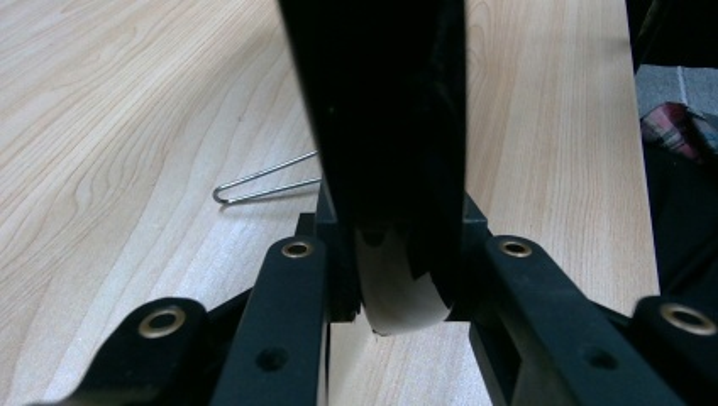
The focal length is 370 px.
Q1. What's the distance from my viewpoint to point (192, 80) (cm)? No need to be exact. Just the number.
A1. 24

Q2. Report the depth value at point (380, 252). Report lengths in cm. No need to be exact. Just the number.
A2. 7

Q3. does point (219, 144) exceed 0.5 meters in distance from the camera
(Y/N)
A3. N

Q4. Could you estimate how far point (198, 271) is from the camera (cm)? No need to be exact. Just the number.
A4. 16

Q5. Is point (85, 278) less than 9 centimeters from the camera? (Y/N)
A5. N

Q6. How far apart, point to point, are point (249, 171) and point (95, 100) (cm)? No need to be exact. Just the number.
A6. 11

